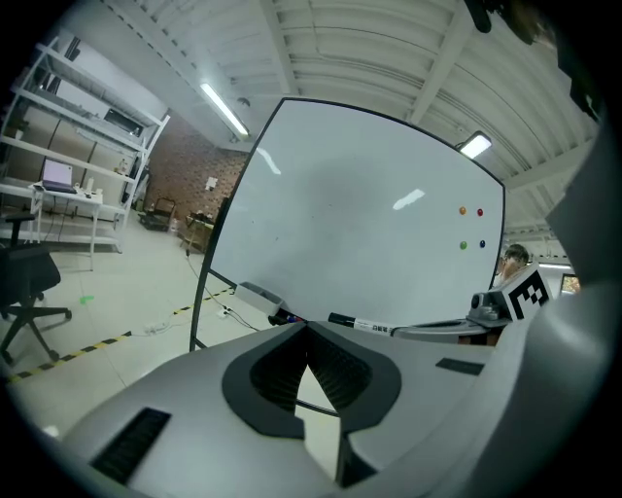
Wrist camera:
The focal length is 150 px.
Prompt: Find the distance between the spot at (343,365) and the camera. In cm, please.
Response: 6.1

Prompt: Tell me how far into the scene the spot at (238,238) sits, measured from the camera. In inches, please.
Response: 21.7

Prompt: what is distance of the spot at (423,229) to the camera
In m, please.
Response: 0.440

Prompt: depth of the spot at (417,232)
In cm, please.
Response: 44.4

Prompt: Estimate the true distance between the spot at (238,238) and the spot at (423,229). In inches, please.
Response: 27.3

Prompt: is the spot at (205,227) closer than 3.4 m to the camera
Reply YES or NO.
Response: YES

